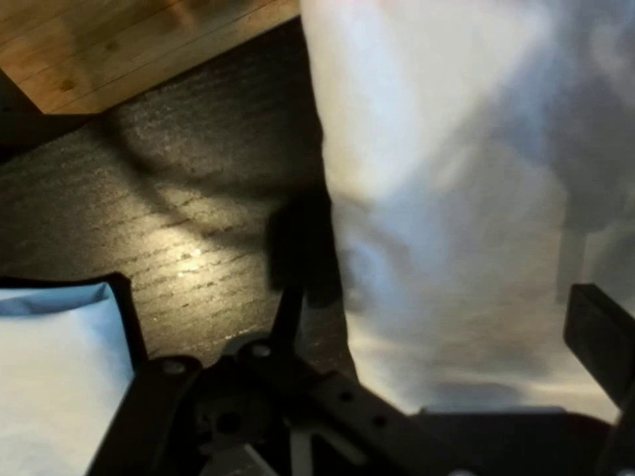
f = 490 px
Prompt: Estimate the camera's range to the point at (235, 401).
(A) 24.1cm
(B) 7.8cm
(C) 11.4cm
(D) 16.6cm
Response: C

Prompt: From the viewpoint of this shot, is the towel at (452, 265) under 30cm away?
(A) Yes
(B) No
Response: A

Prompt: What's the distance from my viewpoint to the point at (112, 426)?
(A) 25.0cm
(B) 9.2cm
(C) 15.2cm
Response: B

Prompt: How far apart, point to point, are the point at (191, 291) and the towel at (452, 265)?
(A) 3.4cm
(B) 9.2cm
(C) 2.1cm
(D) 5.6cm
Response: B

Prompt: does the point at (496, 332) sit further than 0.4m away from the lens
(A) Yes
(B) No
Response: B

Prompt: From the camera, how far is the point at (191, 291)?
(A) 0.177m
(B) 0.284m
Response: A

